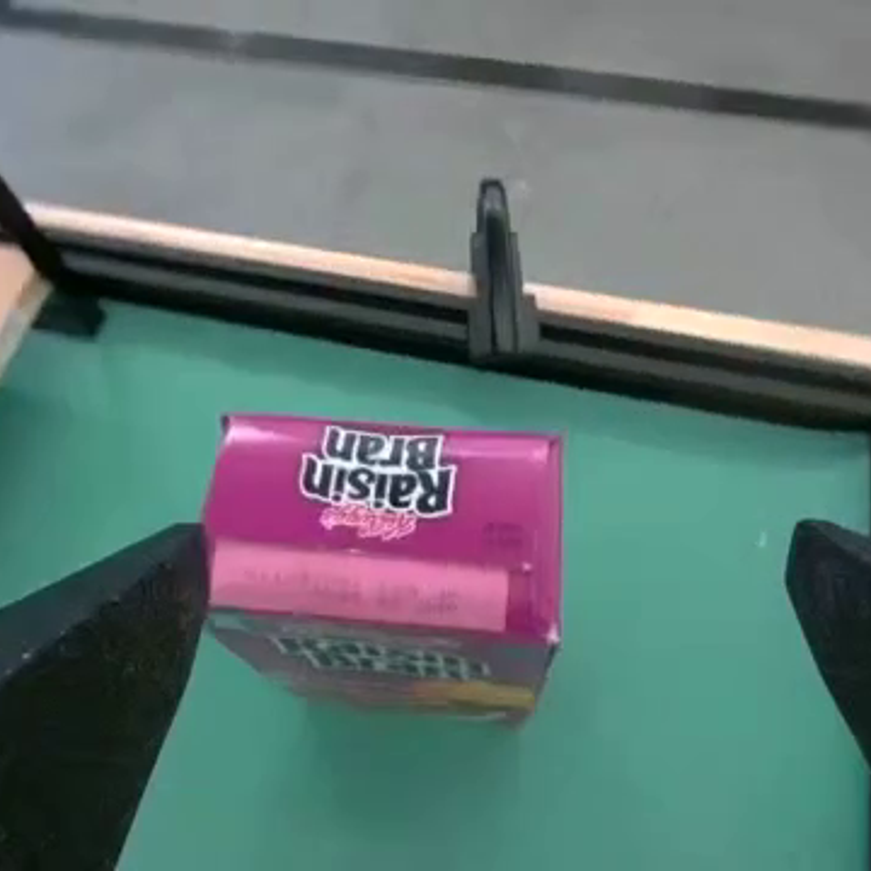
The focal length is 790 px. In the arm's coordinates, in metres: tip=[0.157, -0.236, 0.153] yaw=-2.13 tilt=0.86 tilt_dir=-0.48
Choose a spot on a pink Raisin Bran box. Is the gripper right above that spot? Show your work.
Pink Raisin Bran box: at (383, 562)
Spot straight below the gripper: (524, 632)
Gap right in the image ~ -0.025 m
Gap up in the image ~ 0.012 m
Image right, in the arm's axes = (cos(yaw), sin(yaw)) = (cos(-2.13), sin(-2.13)) = (-0.531, -0.848)
Image up, in the arm's axes = (-sin(yaw), cos(yaw)) = (0.848, -0.531)
Move = gap right * image right + gap up * image up = -0.025 * (-0.531, -0.848) + 0.012 * (0.848, -0.531) = (0.023, 0.015) m
Goal = tip + move = (0.157, -0.236) + (0.023, 0.015) = (0.180, -0.221) m
Distance to move = sqrt(0.023**2 + 0.015**2) = 0.027 m
Lined up (within 0.02 m)? 0.027 >= 0.02, so no
